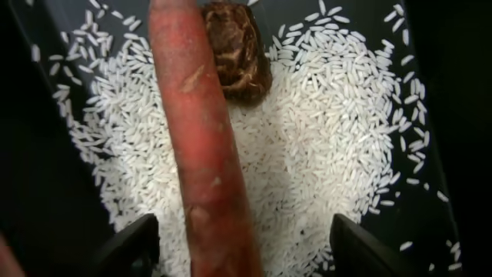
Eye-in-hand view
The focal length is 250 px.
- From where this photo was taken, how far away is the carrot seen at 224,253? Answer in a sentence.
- From the viewpoint of this photo, the carrot seen at 224,253 is 8.8 centimeters away.
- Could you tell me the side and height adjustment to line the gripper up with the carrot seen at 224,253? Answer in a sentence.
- The horizontal and vertical correction to target the carrot seen at 224,253 is 0.7 centimeters left and 0.3 centimeters down.
